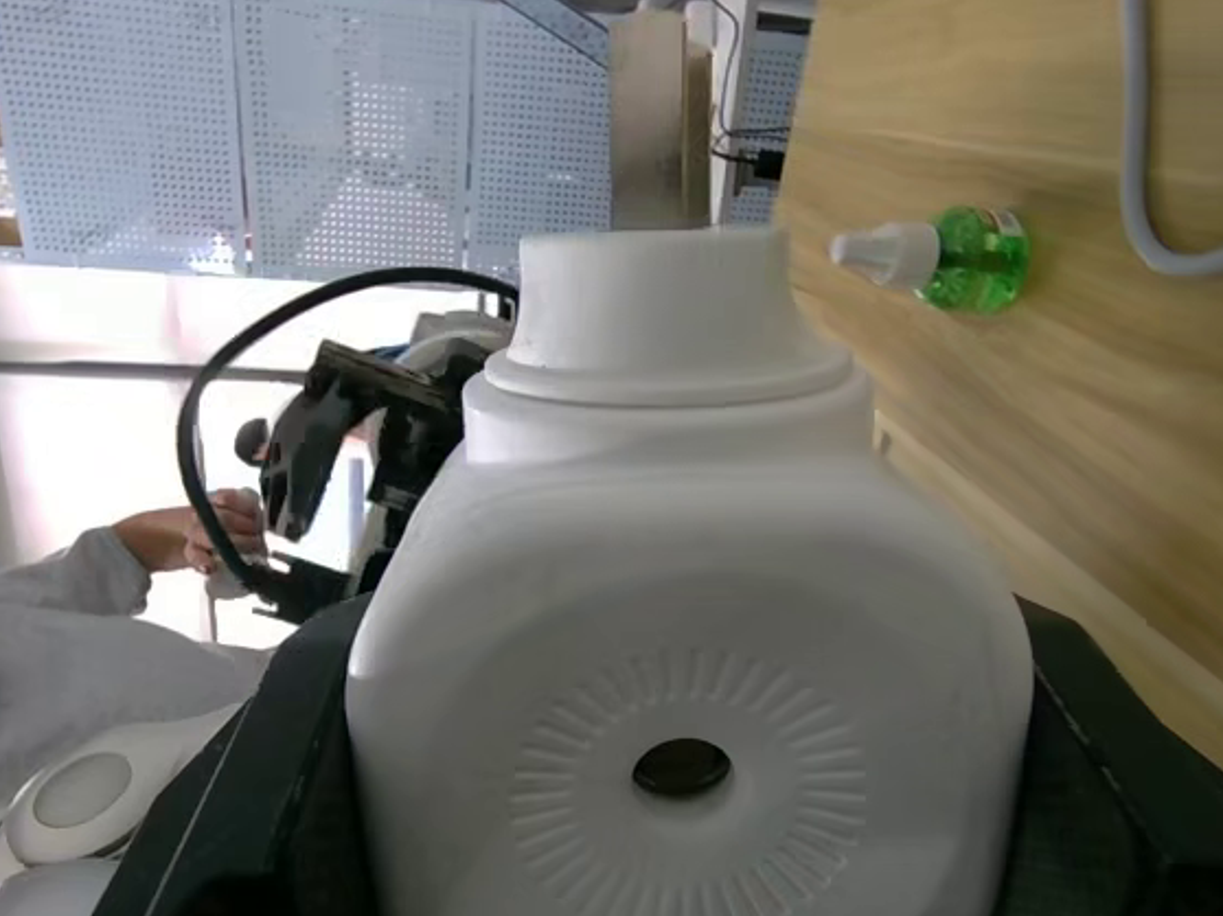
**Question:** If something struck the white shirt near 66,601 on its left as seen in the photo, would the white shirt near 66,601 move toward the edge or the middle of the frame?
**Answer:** the middle

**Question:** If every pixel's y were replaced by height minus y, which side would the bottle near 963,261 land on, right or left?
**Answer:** right

